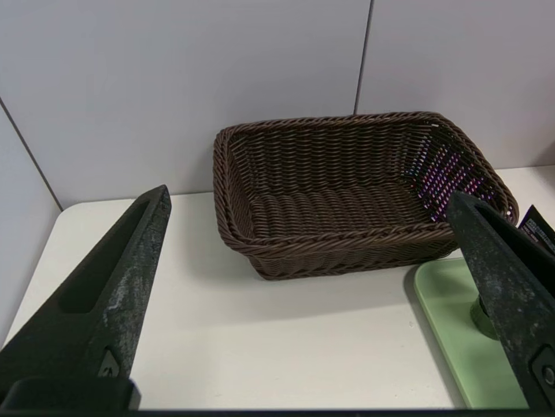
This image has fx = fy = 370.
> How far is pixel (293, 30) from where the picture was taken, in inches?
15.4 inches.
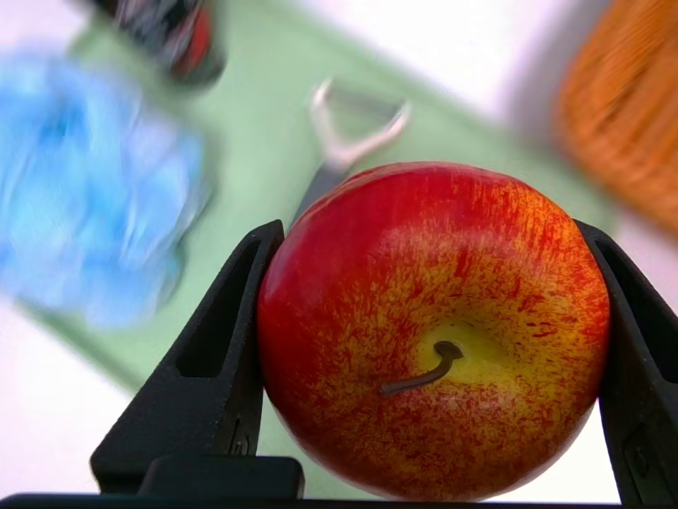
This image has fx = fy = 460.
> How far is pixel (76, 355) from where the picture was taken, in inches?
11.7 inches.
